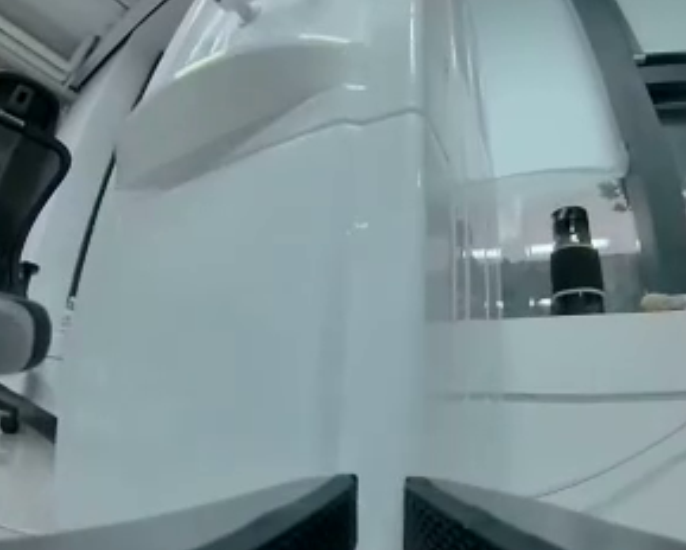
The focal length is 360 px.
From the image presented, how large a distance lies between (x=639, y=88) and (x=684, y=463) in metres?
0.82

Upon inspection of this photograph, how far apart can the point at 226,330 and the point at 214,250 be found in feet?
0.13

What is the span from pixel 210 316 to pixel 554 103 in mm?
1024

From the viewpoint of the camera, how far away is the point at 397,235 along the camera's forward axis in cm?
13.4

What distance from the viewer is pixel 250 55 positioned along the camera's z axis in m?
0.17

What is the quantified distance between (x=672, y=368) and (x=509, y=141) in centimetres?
74.2

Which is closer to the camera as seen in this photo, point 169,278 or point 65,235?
point 169,278

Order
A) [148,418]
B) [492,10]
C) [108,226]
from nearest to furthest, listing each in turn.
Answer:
[148,418] → [108,226] → [492,10]

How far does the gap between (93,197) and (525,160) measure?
2425 millimetres

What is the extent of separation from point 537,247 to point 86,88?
3.65 metres

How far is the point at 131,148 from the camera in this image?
210 mm

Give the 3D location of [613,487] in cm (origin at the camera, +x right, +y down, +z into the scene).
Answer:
(27.9, 22.0, 27.4)

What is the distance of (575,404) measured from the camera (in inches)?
12.79

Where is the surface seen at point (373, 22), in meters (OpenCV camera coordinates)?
(0.015, -0.146, 0.184)

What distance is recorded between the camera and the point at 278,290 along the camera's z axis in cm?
14.8

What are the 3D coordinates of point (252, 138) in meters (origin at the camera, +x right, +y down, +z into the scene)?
(-0.046, -0.070, 0.178)

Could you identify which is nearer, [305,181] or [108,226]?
[305,181]

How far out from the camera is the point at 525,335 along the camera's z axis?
38.1 cm

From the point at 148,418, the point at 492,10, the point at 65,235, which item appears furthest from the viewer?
the point at 65,235

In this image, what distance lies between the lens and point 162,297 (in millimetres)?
183

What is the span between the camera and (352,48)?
0.551 feet

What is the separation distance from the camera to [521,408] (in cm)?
35.1

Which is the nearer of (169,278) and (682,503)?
(169,278)
